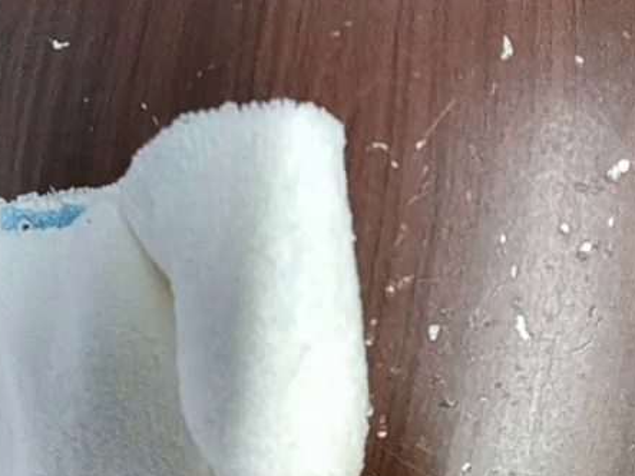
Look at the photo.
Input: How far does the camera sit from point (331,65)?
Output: 11.4 centimetres.
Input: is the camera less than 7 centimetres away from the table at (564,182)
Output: No.
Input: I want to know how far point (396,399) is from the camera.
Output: 10.5 centimetres.
